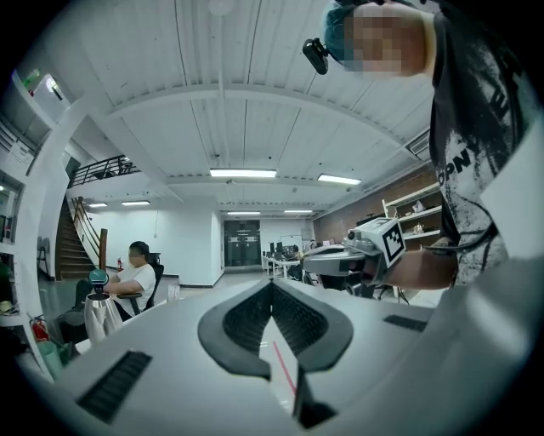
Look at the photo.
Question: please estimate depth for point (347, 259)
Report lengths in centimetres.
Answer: 18.1 centimetres

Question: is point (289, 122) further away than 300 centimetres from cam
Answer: No

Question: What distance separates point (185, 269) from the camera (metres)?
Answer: 3.348 metres

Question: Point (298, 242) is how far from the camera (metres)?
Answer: 5.076 metres

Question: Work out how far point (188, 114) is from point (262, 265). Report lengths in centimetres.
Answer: 492.2 centimetres

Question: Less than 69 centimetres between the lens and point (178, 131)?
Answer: No

